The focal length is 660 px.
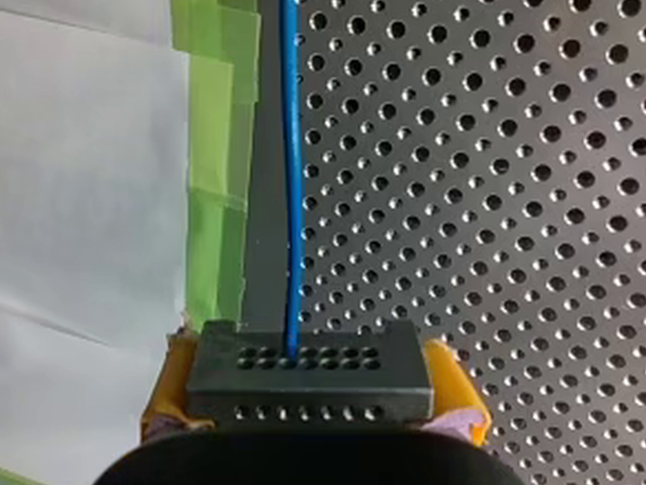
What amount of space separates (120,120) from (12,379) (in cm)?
30.6

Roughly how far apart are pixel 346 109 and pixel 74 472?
444 millimetres

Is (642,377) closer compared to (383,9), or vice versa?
(383,9)

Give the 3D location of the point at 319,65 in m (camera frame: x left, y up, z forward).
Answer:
(0.002, 0.093, 0.354)

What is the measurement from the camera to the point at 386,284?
39.7 centimetres

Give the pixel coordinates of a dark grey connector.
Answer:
(310, 370)

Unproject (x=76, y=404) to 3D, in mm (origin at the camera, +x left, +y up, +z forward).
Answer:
(210, -137, 557)

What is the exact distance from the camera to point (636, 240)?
13.38 inches

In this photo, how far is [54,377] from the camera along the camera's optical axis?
0.556 meters

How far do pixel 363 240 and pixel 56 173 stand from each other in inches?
8.68

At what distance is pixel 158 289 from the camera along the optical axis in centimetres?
46.2

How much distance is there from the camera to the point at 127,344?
0.500 metres

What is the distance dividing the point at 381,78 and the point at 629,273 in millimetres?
161

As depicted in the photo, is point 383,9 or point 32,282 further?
point 32,282

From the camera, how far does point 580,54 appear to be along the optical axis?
1.019 ft

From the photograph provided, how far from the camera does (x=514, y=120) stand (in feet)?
1.091

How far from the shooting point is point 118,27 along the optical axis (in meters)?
0.378
